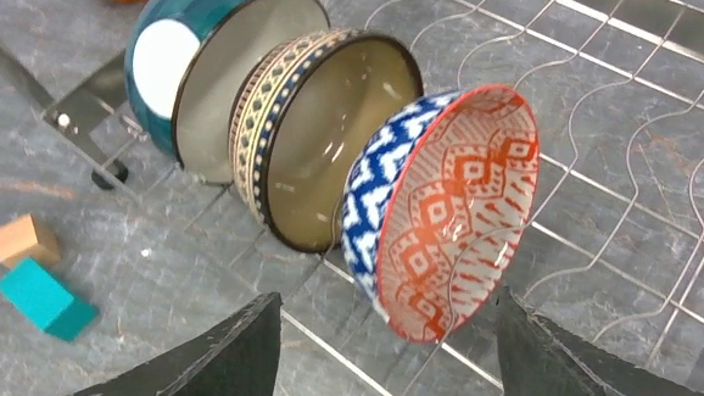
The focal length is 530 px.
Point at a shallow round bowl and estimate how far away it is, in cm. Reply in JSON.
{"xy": [229, 10], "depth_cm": 22.8}
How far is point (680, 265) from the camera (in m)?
0.31
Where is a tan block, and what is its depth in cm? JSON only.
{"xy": [24, 239], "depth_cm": 32.5}
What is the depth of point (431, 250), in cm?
27.0
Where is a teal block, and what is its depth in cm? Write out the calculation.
Location: (45, 302)
Opposite edges: (9, 273), (82, 329)
Size in the image = sqrt((82 - 9)^2 + (329 - 273)^2) = 92 px
Actual size: about 5.5 cm
Depth = focal length * actual size / size in the image = 530 * 5.5 / 92 = 31.7 cm
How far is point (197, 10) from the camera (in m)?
0.23
